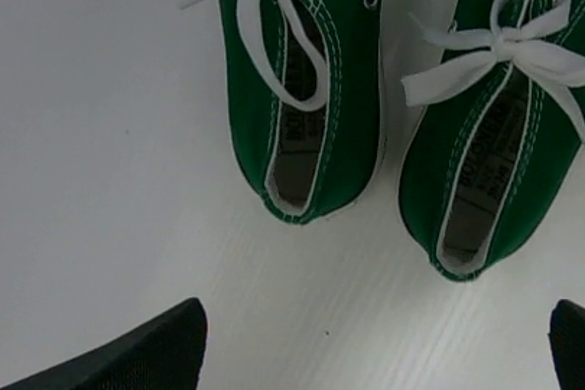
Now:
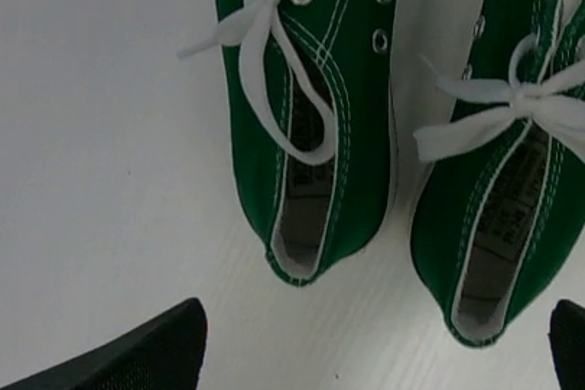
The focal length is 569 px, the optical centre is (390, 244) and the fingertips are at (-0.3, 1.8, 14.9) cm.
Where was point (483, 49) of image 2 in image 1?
[467, 5]
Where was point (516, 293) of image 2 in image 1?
[497, 236]
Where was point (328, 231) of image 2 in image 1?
[320, 170]
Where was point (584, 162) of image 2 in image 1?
[562, 108]
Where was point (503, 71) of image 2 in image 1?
[485, 19]
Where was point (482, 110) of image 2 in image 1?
[466, 53]
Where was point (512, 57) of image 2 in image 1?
[493, 4]
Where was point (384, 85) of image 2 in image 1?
[374, 42]
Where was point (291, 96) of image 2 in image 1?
[285, 46]
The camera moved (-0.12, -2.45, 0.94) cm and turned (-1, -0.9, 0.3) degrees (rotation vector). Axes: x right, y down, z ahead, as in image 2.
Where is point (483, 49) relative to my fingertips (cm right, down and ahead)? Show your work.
Match in image 1: (467, 5)
Lens distortion: small
Corrected for the turn = (467, 5) rotated by (1, 0.9, -0.3) degrees = (475, -8)
Disparity in y = -8 - 49 = -57 px
Pixels from centre = -8 - 244 = -252 px
Depth = (focal length * move down - pixels from centre * move ahead) / disparity = (569 * (-2.45) - (-252) * 0.94) / (-57) = (-1394.05 - (-236.88)) / (-57) = -1157.17 / (-57) = 20.3 cm
Right of the camera = (x - centre x) * depth / focal length = (483 - 390) * 20.3 / 569 = 3.3 cm
Down from the camera = (y - centre y) * depth / focal length = (49 - 244) * 20.3 / 569 = -7.0 cm
Offset = (right, down, depth) - fingertips = (3.3, -7.0, 20.3) - (-0.3, 1.8, 14.9) = (3.6, -8.8, 5.4) cm
If I closed now, would that point be between the fingertips? no
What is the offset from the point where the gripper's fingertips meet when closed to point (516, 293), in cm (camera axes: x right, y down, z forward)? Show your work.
Match in image 1: (497, 236)
Lens distortion: small
Corrected for the turn = (497, 236) rotated by (1, 0.9, -0.3) degrees = (506, 225)
Disparity in y = 225 - 293 = -68 px
Pixels from centre = 225 - 244 = -19 px
Depth = (focal length * move down - pixels from centre * move ahead) / disparity = (569 * (-2.45) - (-19) * 0.94) / (-68) = (-1394.05 - (-17.86)) / (-68) = -1376.19 / (-68) = 20.2 cm
Right of the camera = (x - centre x) * depth / focal length = (516 - 390) * 20.2 / 569 = 4.5 cm
Down from the camera = (y - centre y) * depth / focal length = (293 - 244) * 20.2 / 569 = 1.7 cm
Offset = (right, down, depth) - fingertips = (4.5, 1.7, 20.2) - (-0.3, 1.8, 14.9) = (4.8, -0.1, 5.3) cm
If I closed now, would that point be between the fingertips? no
